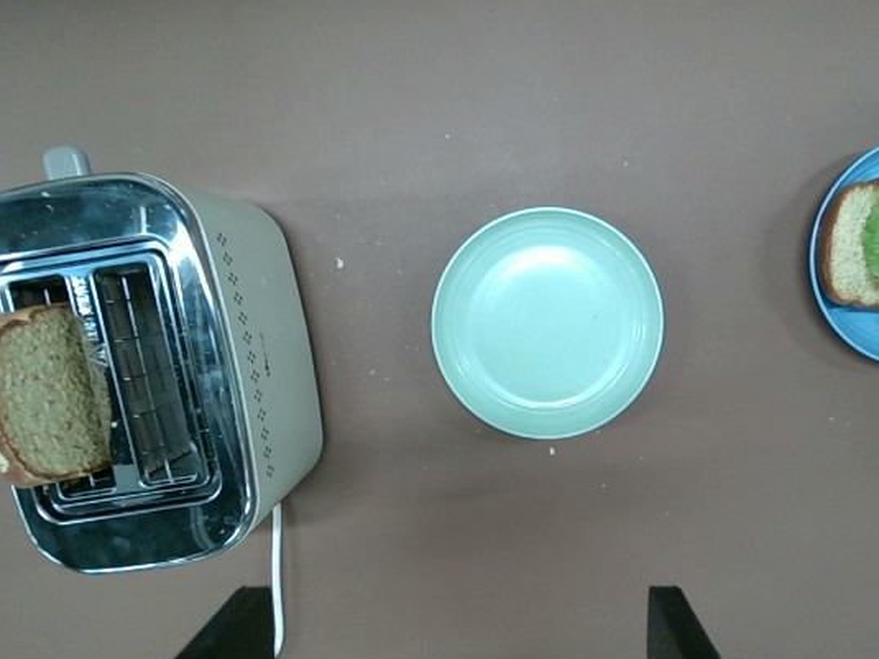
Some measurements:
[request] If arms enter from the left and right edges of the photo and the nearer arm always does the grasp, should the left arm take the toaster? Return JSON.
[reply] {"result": "yes"}
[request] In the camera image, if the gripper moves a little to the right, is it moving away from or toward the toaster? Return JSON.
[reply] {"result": "away from"}
